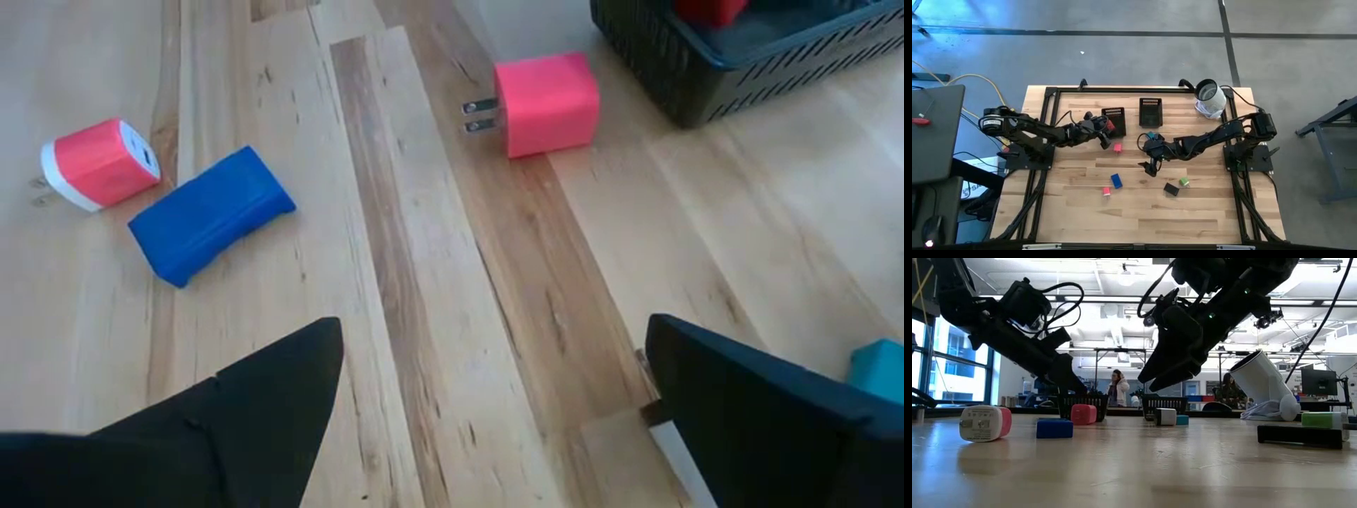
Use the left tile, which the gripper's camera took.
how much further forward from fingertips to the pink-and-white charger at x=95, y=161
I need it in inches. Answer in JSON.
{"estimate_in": 4.3}
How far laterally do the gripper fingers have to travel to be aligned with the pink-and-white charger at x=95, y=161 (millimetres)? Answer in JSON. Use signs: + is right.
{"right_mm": -174}
